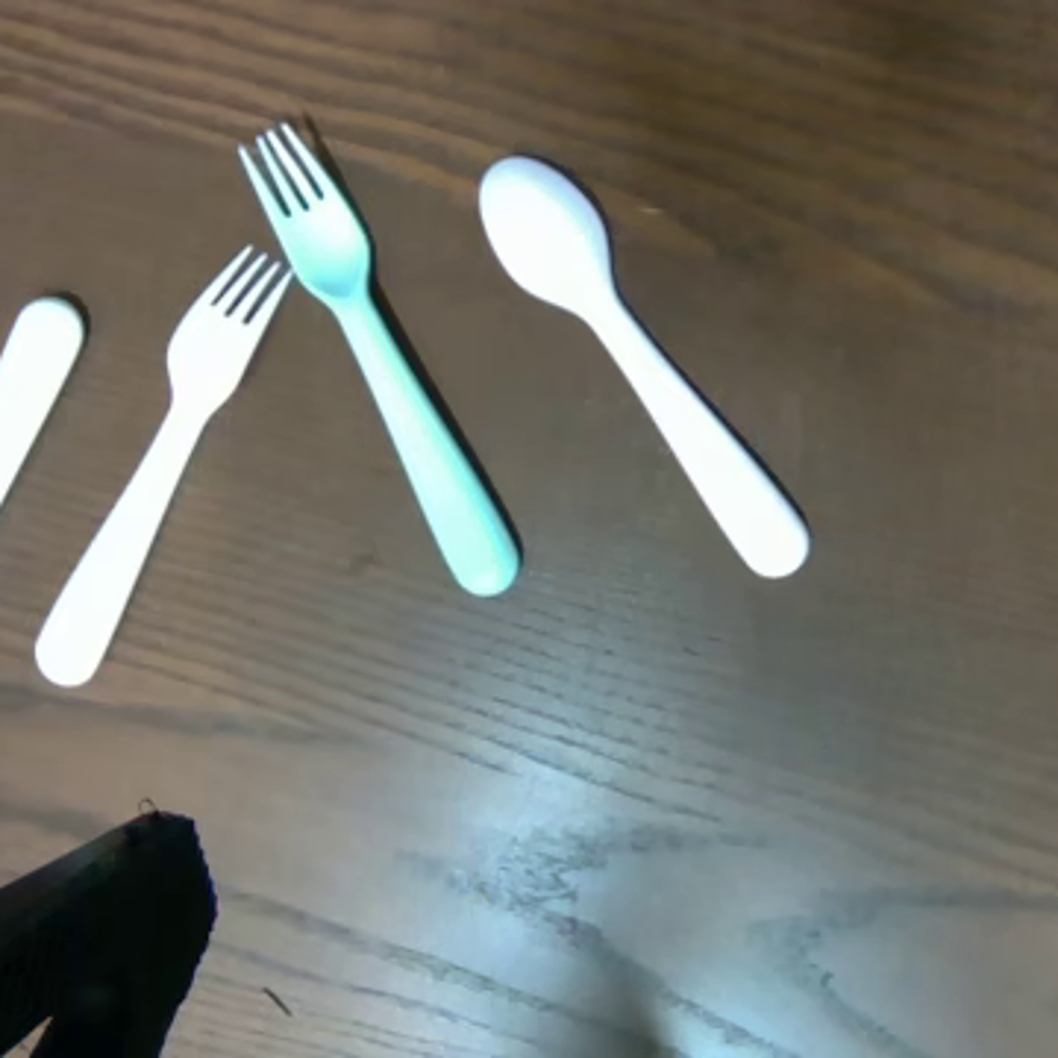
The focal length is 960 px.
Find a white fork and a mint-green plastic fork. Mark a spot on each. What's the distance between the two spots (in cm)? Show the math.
White fork: at (224, 324), depth ≈ 30.9 cm
Mint-green plastic fork: at (301, 201), depth ≈ 30.6 cm
Gap across the image ≈ 4.7 cm
Depth gap = 30.9 − 30.6 = 0.3 cm
Total distance = √(gap across the image² + depth gap²) = √(4.7² + 0.3²) = 4.7 cm
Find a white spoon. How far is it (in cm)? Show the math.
Position in the image: (545, 221)
Opposite edges: (498, 162), (776, 577)
Span in the image = √((776 − 498)² + (577 − 162)²) = 500 px
Physical span ≈ 16.0 cm
Distance = focal length × physical span ÷ span in the image = 960 × 16.0 ÷ 500 = 30.7 cm
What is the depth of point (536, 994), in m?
0.326
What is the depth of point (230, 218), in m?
0.311
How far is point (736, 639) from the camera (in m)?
0.314
